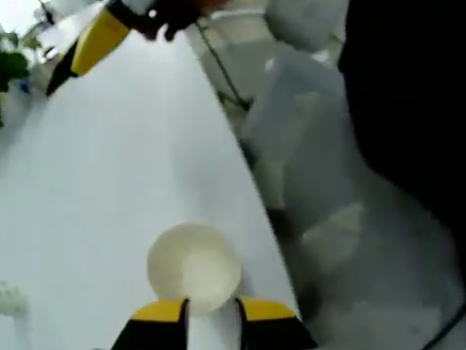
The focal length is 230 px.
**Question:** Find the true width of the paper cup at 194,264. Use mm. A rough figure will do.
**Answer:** around 67 mm

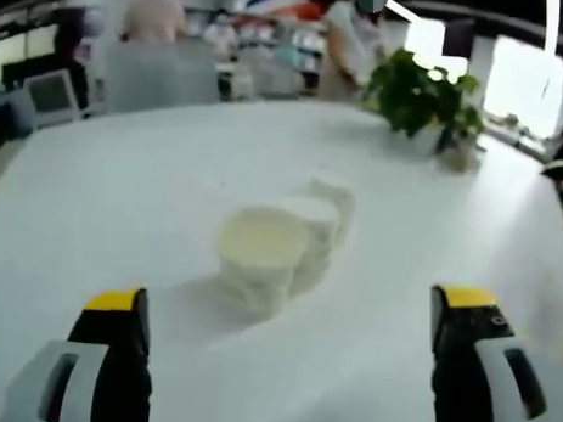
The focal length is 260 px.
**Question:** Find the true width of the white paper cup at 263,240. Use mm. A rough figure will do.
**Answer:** around 62 mm

